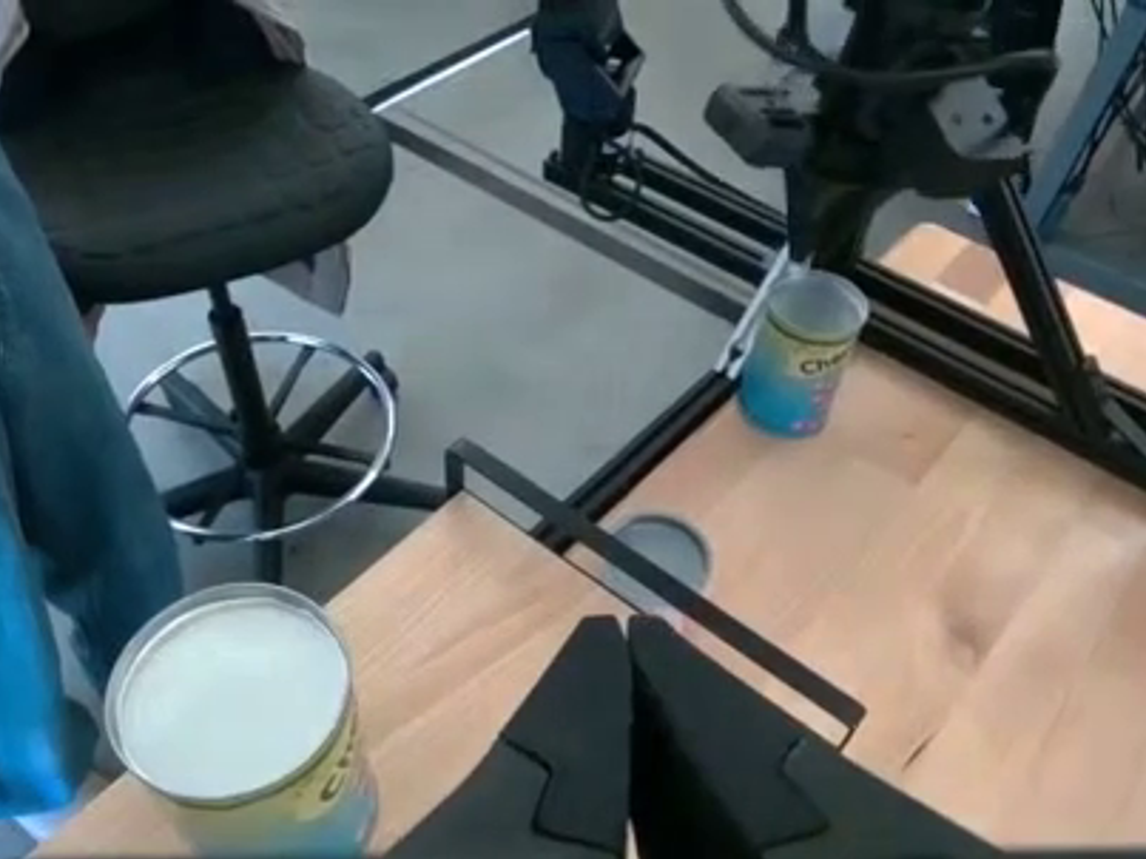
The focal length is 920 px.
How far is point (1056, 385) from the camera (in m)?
0.64
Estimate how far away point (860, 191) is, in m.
0.52
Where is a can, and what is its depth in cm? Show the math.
Location: (811, 322)
Edges: (769, 431), (829, 275)
Size in pixels = √((829 − 769)² + (431 − 275)²) = 167 px
Actual size ≈ 11.3 cm
Depth = focal length × actual size ÷ size in pixels = 920 × 11.3 ÷ 167 = 62.3 cm
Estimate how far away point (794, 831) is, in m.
0.06
